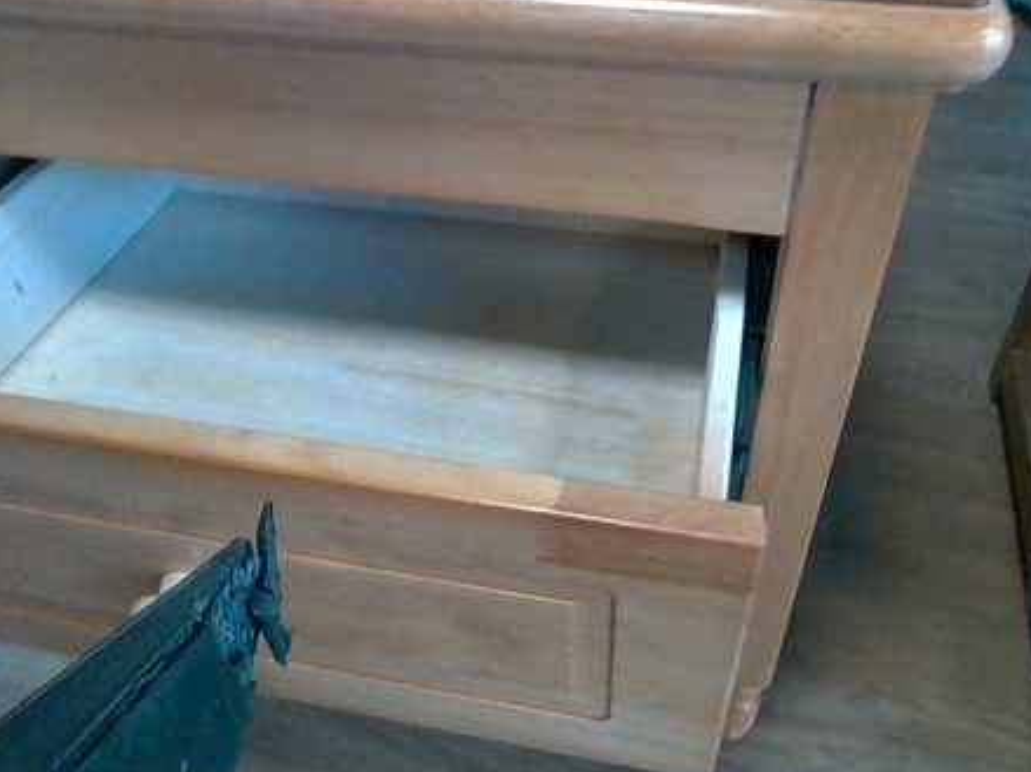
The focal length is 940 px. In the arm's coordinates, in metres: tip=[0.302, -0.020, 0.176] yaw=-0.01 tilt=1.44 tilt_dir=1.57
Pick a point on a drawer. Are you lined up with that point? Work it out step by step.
Drawer: pixel (393, 346)
Going straight down, the gripper lands: below the picture
Error right in the picture ~ -0.095 m
Error up in the picture ~ 0.302 m
Picture right, in the arm's axes = (cos(yaw), sin(yaw)) = (cos(-0.01), sin(-0.01)) = (1.000, -0.010)
Picture up, in the arm's axes = (-sin(yaw), cos(yaw)) = (0.010, 1.000)
Move = error right * picture right + error up * picture up = -0.095 * (1.000, -0.010) + 0.302 * (0.010, 1.000) = (-0.092, 0.303) m
Target = tip + move = (0.302, -0.020) + (-0.092, 0.303) = (0.210, 0.283) m
Distance to move = sqrt((-0.092)**2 + 0.303**2) = 0.317 m
Lined up (within 0.02 m)? 0.317 >= 0.02, so no
